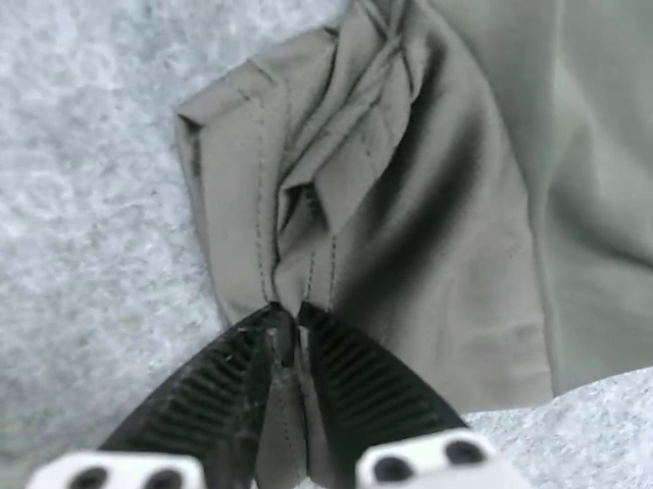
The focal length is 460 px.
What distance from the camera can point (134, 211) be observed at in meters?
0.095

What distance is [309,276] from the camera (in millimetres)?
112

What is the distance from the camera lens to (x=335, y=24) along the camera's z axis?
93 mm

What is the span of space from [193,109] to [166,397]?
5.6cm

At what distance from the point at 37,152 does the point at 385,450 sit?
0.080m

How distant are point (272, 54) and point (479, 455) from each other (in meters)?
0.081

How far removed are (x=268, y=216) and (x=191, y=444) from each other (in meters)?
0.047

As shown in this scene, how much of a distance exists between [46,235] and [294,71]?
0.058m

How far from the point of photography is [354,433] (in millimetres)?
85

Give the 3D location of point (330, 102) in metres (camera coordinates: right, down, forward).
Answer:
(0.002, -0.028, 0.097)

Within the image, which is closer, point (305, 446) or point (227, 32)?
point (227, 32)

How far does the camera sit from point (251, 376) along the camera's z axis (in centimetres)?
10.0

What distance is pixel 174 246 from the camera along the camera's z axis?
0.331 feet

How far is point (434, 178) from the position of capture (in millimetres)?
113

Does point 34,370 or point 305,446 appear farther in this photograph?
point 305,446

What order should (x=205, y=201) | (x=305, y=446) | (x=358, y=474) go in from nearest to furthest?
(x=358, y=474)
(x=205, y=201)
(x=305, y=446)

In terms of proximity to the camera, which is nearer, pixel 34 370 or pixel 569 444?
pixel 34 370

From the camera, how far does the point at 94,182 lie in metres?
0.090

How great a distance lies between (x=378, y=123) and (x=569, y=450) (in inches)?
7.63

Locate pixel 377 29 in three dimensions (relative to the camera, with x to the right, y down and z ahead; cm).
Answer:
(1.2, -4.3, 9.5)

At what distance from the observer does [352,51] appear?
0.308ft

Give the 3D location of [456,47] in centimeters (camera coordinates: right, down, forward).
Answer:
(2.9, -4.1, 10.1)

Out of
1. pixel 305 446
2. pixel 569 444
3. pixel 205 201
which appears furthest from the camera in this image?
pixel 569 444
